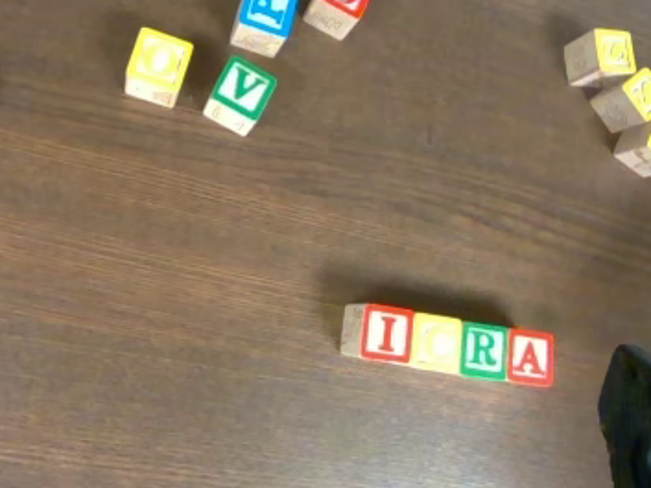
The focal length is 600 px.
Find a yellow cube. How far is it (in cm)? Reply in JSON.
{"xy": [161, 56], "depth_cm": 32.9}
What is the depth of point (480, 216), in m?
0.393
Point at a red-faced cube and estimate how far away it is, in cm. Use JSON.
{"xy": [336, 8], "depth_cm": 36.3}
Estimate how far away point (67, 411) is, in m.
0.309
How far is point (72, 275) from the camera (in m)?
0.323
